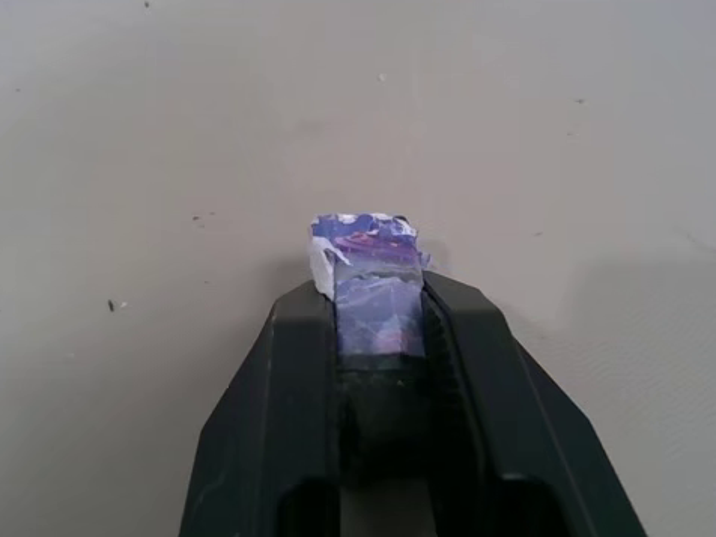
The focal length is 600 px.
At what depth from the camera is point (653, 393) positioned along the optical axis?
0.106 m

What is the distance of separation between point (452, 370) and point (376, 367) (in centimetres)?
1.4

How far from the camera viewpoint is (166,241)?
5.07 inches

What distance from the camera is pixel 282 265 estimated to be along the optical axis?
4.79 inches

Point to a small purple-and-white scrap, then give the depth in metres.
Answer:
(367, 277), 0.090 metres

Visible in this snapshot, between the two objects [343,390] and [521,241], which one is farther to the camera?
[521,241]

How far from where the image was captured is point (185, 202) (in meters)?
0.138

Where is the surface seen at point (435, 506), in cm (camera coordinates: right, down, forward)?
(1.0, 3.1, 7.8)

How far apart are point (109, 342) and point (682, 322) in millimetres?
110

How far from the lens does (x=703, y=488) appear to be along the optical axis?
95mm

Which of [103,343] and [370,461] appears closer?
[370,461]

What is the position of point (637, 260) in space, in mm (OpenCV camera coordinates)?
(57, -2, 126)

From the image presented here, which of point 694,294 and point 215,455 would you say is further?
point 694,294

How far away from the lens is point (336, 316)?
86 mm

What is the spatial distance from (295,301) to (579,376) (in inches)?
2.18

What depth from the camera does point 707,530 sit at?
0.297 feet

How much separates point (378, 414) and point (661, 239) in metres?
0.084

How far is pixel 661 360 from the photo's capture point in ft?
0.364
